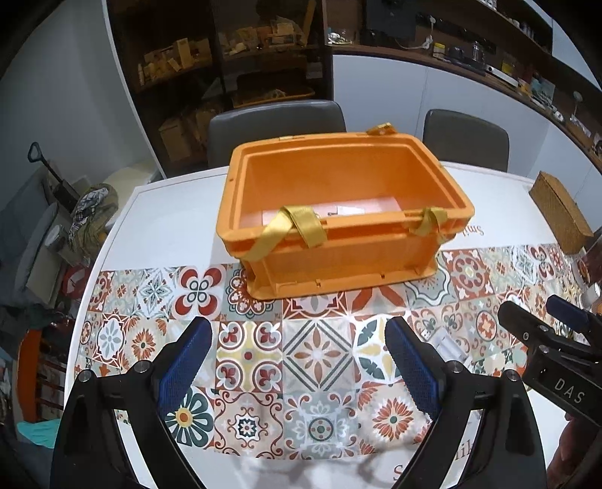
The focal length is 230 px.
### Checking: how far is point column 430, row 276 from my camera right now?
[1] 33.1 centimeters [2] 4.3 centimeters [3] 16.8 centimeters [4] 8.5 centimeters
1

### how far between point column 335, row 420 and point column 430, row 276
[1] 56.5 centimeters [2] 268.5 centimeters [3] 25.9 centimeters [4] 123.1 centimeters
3

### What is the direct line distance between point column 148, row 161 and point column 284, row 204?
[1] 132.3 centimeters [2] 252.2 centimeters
1

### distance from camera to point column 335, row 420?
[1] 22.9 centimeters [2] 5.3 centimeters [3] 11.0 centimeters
1

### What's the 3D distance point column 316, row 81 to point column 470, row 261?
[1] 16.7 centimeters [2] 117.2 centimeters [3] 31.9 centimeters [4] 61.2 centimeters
2

